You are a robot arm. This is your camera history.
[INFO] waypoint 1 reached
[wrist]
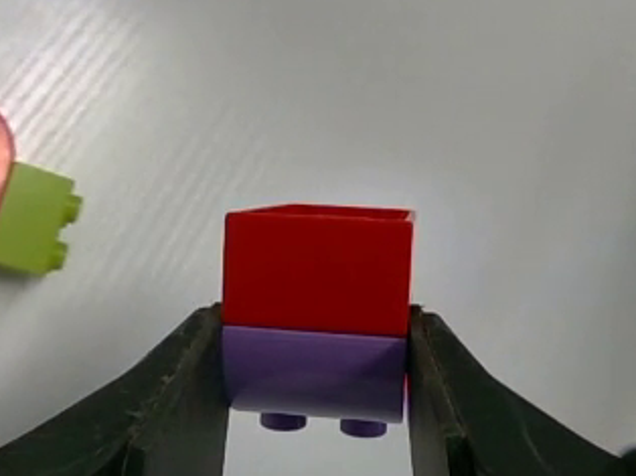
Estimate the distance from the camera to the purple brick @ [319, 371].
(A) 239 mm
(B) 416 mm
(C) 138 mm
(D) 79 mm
C
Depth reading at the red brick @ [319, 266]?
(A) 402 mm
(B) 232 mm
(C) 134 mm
C
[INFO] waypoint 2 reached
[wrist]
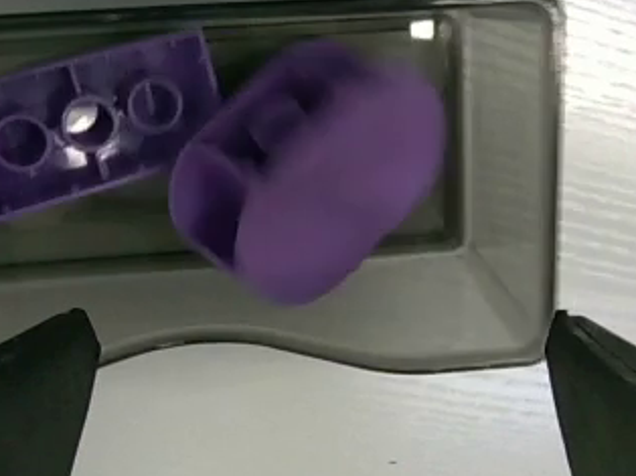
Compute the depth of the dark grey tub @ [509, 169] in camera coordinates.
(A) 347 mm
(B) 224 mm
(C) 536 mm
B
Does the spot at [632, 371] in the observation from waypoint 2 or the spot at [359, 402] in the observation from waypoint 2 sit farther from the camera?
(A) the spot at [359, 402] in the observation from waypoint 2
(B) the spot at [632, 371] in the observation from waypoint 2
A
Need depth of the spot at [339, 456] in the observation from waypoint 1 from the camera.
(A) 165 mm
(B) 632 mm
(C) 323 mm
C
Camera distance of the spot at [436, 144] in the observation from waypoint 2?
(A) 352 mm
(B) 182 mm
B
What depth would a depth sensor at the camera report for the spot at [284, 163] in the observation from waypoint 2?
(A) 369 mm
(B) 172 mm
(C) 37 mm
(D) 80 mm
B
